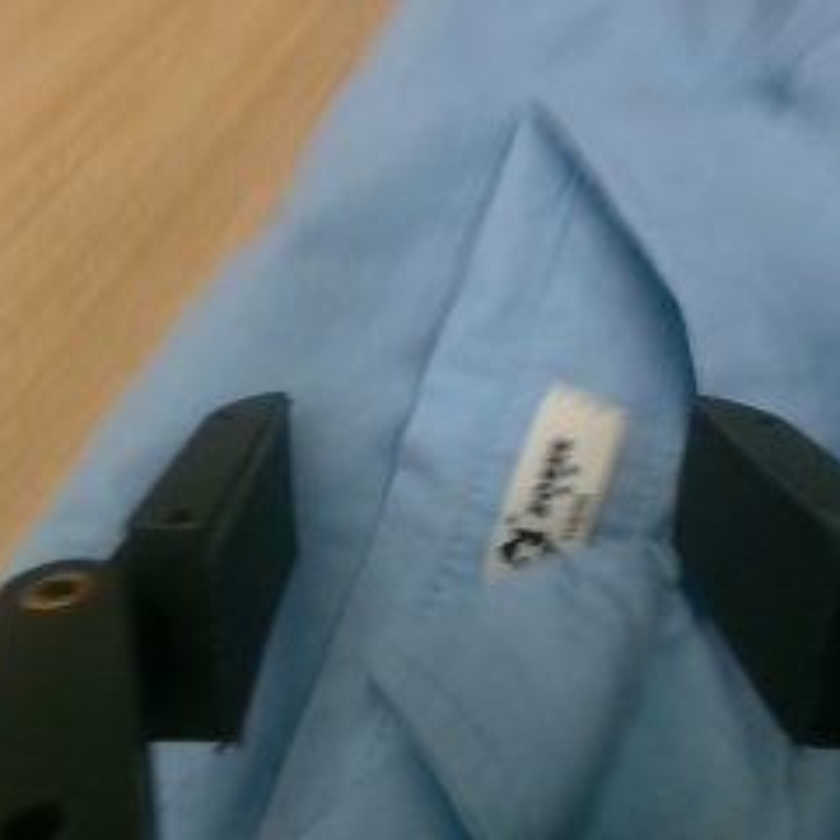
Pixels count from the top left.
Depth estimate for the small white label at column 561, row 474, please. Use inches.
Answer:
4.2 inches
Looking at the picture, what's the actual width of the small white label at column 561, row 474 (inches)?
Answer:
0.5 inches
